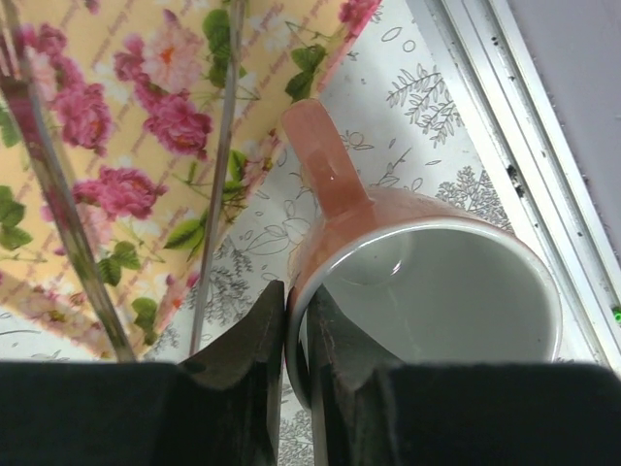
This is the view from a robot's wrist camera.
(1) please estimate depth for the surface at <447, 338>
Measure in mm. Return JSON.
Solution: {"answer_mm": 173}
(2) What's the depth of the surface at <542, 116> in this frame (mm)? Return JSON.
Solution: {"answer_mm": 261}
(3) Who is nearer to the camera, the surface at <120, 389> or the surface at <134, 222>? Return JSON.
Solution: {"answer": "surface at <120, 389>"}
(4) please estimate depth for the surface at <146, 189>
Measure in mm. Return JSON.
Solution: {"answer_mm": 227}
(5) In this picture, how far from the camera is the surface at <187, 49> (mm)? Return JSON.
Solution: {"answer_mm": 211}
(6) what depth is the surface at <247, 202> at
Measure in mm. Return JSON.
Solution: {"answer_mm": 221}
